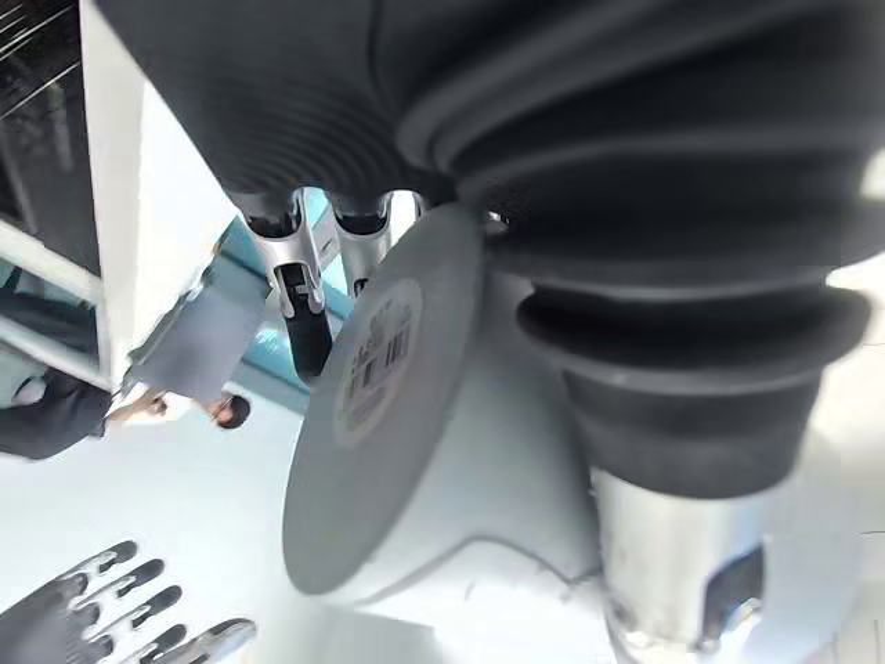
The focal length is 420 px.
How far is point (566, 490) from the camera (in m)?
0.078
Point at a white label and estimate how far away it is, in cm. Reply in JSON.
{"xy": [385, 339], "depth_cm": 10.3}
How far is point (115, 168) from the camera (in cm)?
35.3
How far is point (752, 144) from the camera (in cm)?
4.0
